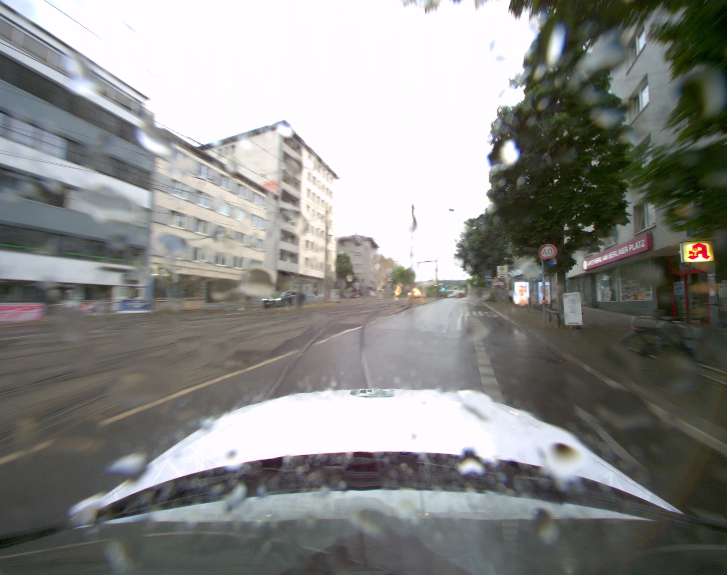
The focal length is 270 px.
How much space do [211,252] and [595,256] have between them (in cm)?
3189

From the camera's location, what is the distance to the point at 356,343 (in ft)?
24.9

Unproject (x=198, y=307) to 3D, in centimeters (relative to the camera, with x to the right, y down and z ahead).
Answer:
(-1443, 181, 2303)

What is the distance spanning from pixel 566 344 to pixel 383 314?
32.7 ft

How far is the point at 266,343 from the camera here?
7.59 metres

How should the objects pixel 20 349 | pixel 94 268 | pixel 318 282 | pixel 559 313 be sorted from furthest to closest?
pixel 318 282 > pixel 94 268 > pixel 559 313 > pixel 20 349

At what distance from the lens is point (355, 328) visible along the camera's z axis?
10560 millimetres

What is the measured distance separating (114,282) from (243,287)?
1279 centimetres

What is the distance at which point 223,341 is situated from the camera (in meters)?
7.95

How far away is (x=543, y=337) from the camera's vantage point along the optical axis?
8251 mm

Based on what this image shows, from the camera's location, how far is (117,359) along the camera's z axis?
5.94m

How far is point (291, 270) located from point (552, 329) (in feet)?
113

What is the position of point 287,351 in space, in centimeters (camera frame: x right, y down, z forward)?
(-194, 155, 650)

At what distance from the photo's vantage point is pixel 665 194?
433cm

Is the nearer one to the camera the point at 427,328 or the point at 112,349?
the point at 112,349

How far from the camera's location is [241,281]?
3207 cm

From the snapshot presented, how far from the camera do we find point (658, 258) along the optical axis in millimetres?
12854

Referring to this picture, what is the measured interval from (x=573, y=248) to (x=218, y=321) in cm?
1691

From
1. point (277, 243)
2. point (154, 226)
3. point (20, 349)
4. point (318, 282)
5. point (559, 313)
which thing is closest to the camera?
point (20, 349)

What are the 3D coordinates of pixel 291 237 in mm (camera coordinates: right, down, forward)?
(-11723, -7260, 41433)

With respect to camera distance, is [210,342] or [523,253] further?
[523,253]

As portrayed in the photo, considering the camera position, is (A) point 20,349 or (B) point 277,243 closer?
(A) point 20,349

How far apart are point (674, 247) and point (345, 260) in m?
65.6
